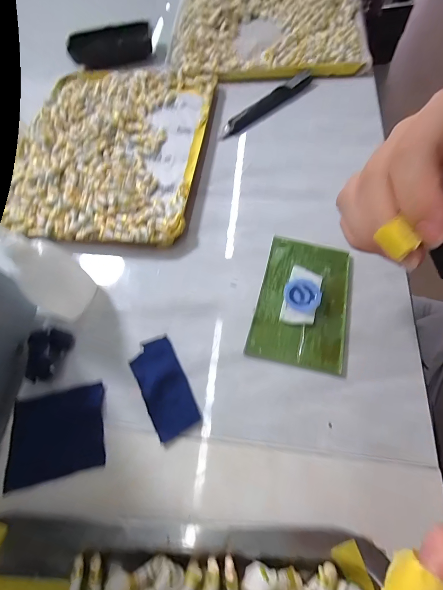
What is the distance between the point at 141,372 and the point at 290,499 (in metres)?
0.126

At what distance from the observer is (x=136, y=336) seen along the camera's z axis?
0.772 feet

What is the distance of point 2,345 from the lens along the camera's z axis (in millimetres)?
211

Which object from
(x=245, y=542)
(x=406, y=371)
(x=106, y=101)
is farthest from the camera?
(x=106, y=101)

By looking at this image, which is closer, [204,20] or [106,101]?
[106,101]

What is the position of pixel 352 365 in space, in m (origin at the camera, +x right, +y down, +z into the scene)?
(0.093, 0.050, 0.213)

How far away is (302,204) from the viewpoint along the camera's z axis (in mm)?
282

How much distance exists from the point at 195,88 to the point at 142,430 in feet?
1.221

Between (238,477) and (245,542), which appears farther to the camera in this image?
(238,477)

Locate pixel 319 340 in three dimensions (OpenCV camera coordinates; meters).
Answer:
(0.071, 0.034, 0.220)

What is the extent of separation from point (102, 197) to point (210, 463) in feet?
0.785

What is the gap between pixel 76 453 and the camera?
204mm

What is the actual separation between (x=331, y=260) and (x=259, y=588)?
212mm

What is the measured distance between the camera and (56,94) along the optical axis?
0.364 meters

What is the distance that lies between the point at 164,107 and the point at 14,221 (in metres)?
0.206

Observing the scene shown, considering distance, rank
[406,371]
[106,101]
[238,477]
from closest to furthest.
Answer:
1. [238,477]
2. [406,371]
3. [106,101]

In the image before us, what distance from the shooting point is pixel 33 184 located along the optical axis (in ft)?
0.955

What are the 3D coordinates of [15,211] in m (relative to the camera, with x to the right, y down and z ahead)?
(-0.196, -0.080, 0.285)

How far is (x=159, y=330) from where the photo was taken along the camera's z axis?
237mm

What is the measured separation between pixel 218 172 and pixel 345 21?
10.97 inches

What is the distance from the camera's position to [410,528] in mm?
165

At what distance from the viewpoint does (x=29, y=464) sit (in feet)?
0.670

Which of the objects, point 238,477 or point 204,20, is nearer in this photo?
point 238,477
